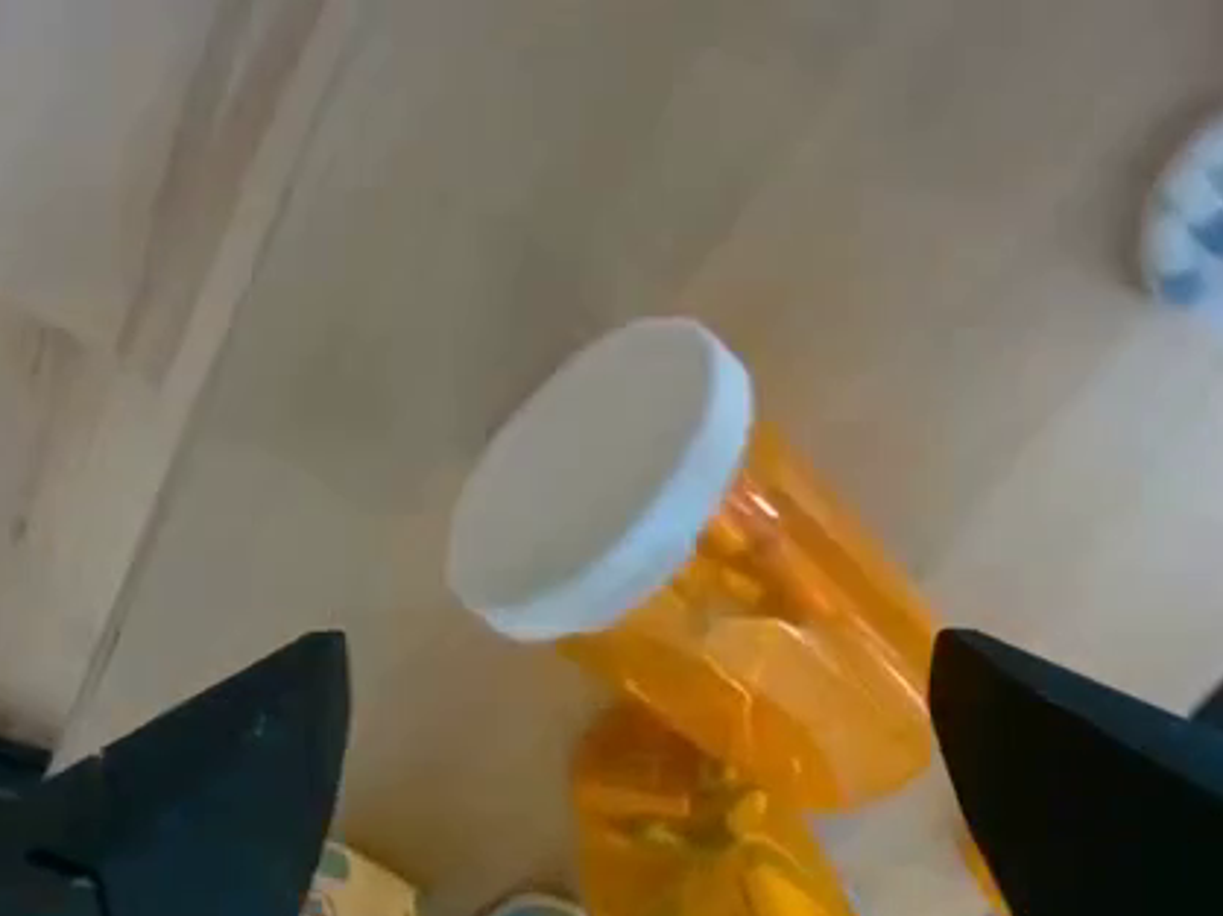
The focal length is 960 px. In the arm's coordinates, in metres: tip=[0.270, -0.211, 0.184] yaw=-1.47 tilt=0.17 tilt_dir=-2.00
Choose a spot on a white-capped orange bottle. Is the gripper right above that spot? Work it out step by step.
White-capped orange bottle: at (765, 642)
Spot straight below the gripper: (593, 503)
Error right in the picture: about 0.021 m
Error up in the picture: about -0.012 m
Picture right, in the arm's axes = (cos(yaw), sin(yaw)) = (cos(-1.47), sin(-1.47)) = (0.101, -0.995)
Picture up, in the arm's axes = (-sin(yaw), cos(yaw)) = (0.995, 0.101)
Move = error right * picture right + error up * picture up = 0.021 * (0.101, -0.995) + (-0.012) * (0.995, 0.101) = (-0.010, -0.022) m
Target = tip + move = (0.270, -0.211) + (-0.010, -0.022) = (0.260, -0.233) m
Distance to move = sqrt((-0.010)^2 + (-0.022)^2) = 0.024 m
Lined up (within 0.02 m)? 0.024 >= 0.02, so no
